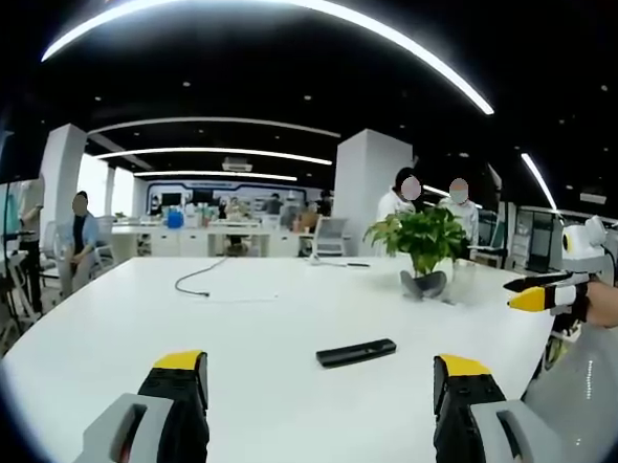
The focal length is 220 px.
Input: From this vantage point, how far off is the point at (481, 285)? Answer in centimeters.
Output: 77.2 centimeters
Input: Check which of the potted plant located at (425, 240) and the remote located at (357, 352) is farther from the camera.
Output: the potted plant
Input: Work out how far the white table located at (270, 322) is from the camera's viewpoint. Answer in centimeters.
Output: 46.1 centimeters
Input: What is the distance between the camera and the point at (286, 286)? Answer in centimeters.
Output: 72.5 centimeters
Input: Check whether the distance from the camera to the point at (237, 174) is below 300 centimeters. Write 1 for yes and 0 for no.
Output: 0
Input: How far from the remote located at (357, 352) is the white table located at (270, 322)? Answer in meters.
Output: 0.212 meters
